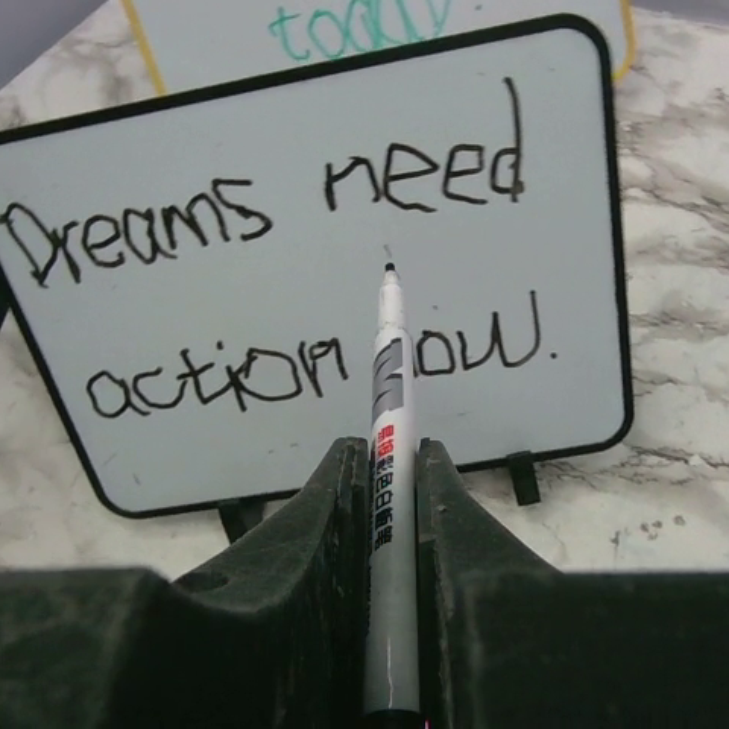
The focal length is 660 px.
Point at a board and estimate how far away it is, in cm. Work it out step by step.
Location: (190, 228)
Opposite edges: (26, 339), (621, 224)
Span in the image = sqrt((621 - 26)^2 + (339 - 224)^2) = 606 px
Real span ≈ 29.6 cm
Depth = focal length * real span / span in the image = 660 * 29.6 / 606 = 32.2 cm
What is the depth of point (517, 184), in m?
0.293
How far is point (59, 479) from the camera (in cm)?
41.6
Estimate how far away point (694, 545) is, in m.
0.345
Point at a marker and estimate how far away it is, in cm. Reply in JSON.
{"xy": [395, 470], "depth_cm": 12.4}
